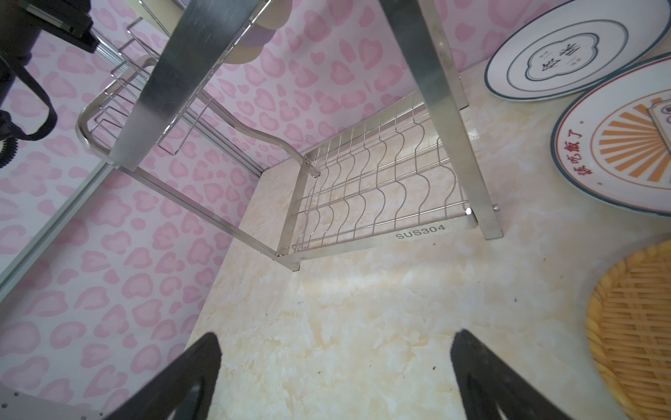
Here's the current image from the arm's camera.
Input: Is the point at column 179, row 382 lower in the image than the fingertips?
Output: yes
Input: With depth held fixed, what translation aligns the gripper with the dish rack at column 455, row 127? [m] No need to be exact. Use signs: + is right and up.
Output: (0.10, 0.06)
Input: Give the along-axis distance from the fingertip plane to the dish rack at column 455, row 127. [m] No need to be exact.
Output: 0.14
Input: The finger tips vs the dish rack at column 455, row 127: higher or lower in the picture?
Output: lower
